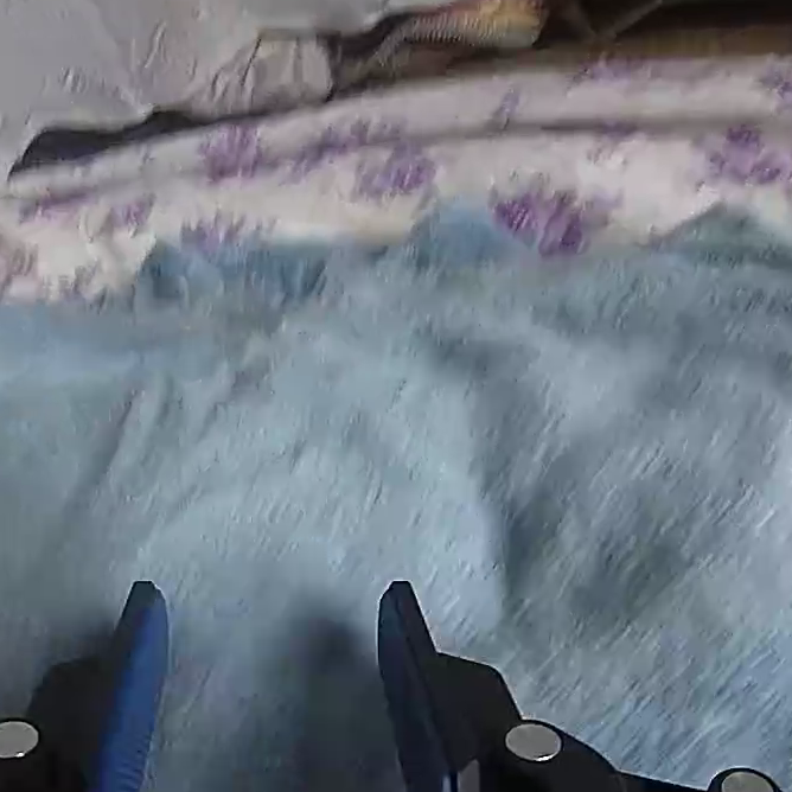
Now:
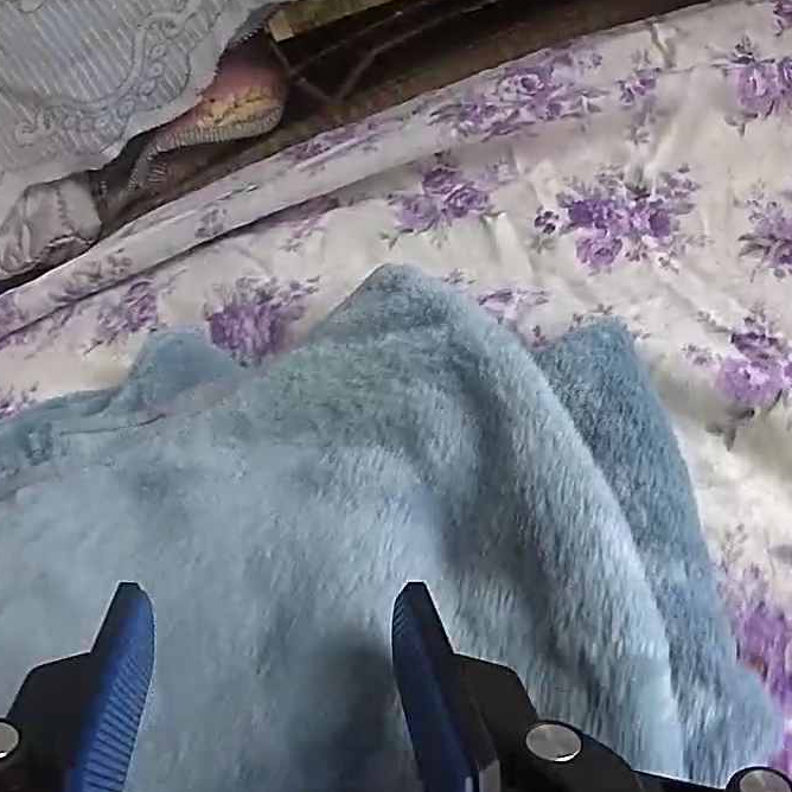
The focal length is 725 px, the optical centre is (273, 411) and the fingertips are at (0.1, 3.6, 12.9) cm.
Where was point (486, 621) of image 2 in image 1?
out of view
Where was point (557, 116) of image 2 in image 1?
out of view
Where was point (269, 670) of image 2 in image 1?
[638, 567]
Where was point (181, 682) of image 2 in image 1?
[539, 567]
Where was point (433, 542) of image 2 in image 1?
out of view
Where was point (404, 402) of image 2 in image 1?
[772, 333]
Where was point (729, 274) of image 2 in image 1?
out of view
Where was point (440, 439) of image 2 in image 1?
out of view
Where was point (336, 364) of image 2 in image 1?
[690, 279]
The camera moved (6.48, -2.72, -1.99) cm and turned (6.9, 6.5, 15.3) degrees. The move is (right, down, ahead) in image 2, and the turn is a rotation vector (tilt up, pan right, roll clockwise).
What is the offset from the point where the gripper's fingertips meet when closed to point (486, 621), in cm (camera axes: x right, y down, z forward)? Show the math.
Match in image 1: out of view, so can't triangulate
Estimated depth ≈ 12.8 cm
Right of the camera ≈ 4.0 cm
Down from the camera ≈ 4.0 cm
Offset = (right, down, depth) - fingertips = (4.0, 4.0, 12.8) - (0.1, 3.6, 12.9) = (3.9, 0.4, -0.1) cm
Between the fingers? maybe
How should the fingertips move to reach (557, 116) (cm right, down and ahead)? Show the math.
Match in image 1: out of view, so can't triangulate
Estimated depth ≈ 25.7 cm
Right of the camera ≈ 11.4 cm
Down from the camera ≈ -11.8 cm
Offset = (right, down, depth) - fingertips = (11.4, -11.8, 25.7) - (0.1, 3.6, 12.9) = (11.3, -15.4, 12.8) cm
Between the fingers? no
